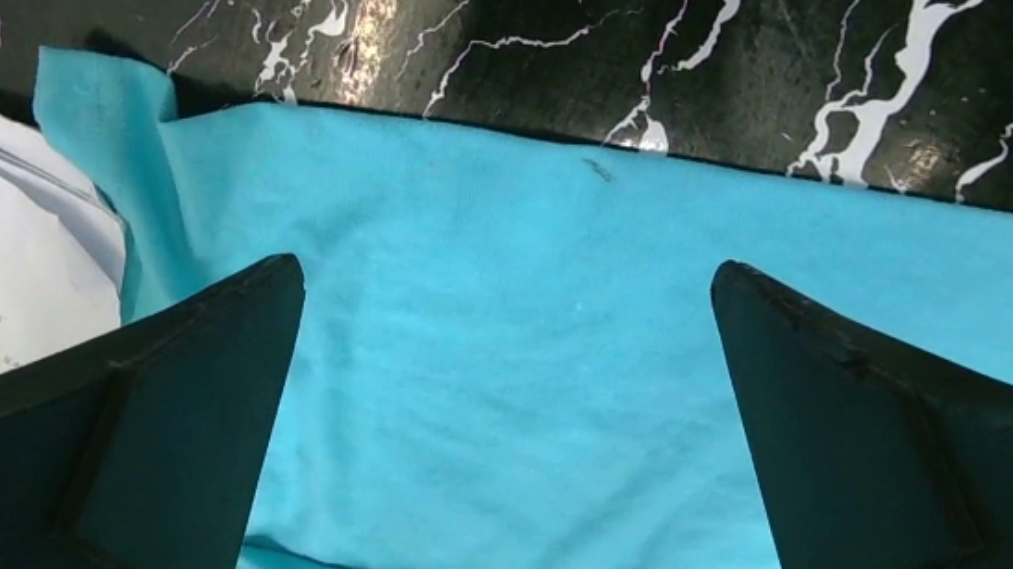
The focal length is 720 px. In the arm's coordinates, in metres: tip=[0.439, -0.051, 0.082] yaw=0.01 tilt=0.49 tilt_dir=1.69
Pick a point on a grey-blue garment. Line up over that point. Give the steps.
Grey-blue garment: pixel (508, 436)
Where the gripper would land: (525, 168)
Gap right in the picture ≈ -0.003 m
Gap up in the picture ≈ -0.101 m
Picture right, in the arm's axes = (cos(yaw), sin(yaw)) = (cos(0.01), sin(0.01)) = (1.000, 0.010)
Picture up, in the arm's axes = (-sin(yaw), cos(yaw)) = (-0.010, 1.000)
Move = gap right × picture right + gap up × picture up = -0.003 × (1.000, 0.010) + (-0.101) × (-0.010, 1.000) = (-0.002, -0.101) m
Target = tip + move = (0.439, -0.051) + (-0.002, -0.101) = (0.437, -0.152) m
Length of the move = √((-0.002)² + (-0.101)²) = 0.101 m
Lined up before moving (within 0.02 m)? 0.101 ≥ 0.02, so no
